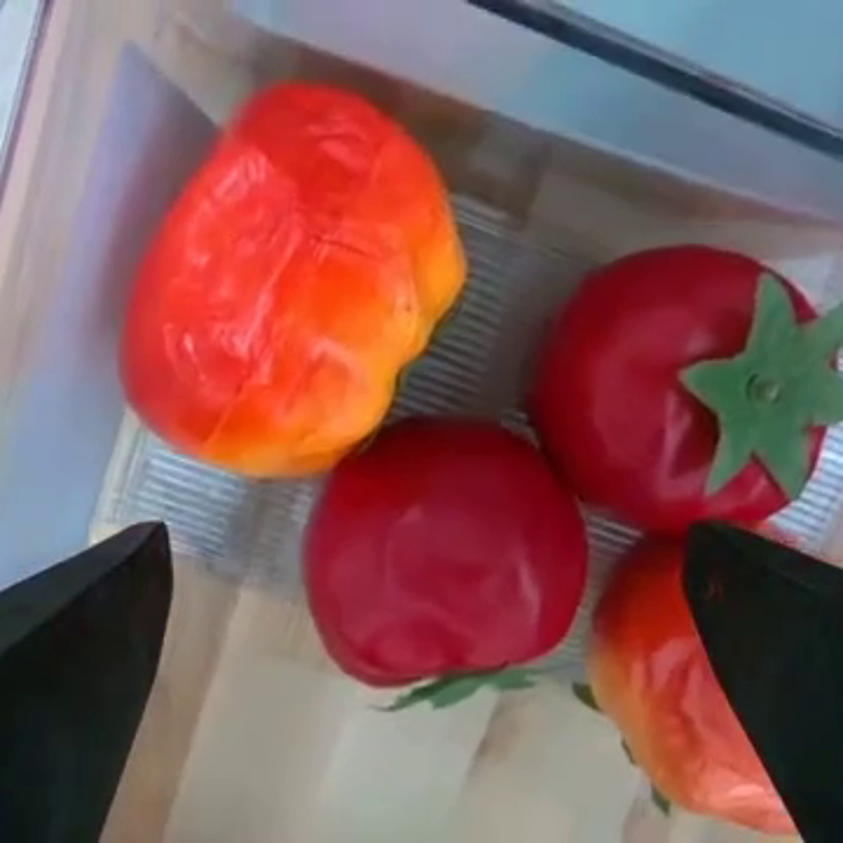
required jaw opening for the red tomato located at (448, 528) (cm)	6.1
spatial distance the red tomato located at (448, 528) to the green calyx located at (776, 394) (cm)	6.9
